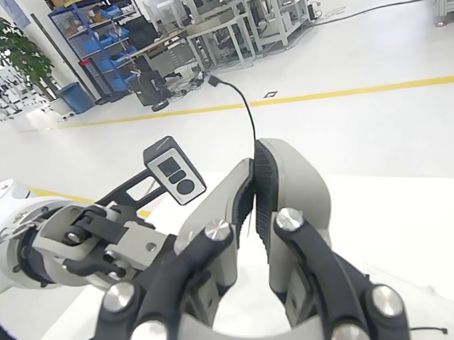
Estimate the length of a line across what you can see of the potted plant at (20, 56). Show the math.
Real span ≈ 52.6 cm
Edge pixels: (11, 66), (34, 44)
Span in the image = √((34 - 11)² + (66 - 44)²) = 32 px
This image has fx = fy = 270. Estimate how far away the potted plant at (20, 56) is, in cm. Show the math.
Depth = focal length · real span / span in the image = 270 · 52.6 / 32 = 443.8 cm
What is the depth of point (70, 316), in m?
0.438
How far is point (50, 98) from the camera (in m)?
4.716
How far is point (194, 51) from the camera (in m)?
3.940
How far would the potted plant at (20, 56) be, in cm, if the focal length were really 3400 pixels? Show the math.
Depth = focal length · real span / span in the image = 3400 · 52.6 / 32 = 5588.8 cm
